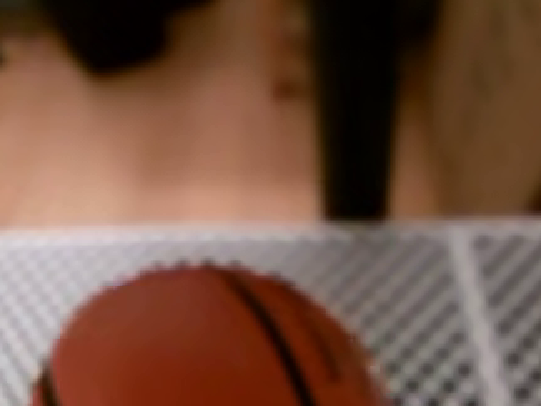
How much more distant than the surface at (520, 295) is the surface at (45, 217)? [inches]

~25.2 inches.

How far into the scene is the surface at (114, 135), counting from the camera? [inches]

~39.2 inches.

I need to know which is nearer the camera, the surface at (240, 157) or the surface at (463, 363).

The surface at (463, 363).

Under 56 inches from the camera, the surface at (220, 60)? (Y/N)

Y.

From this vantage point, how far off is the surface at (420, 153)? [inches]

~36.4 inches.

what's the real distance the surface at (114, 135) to the surface at (220, 60)
[inches]

~10.0 inches.

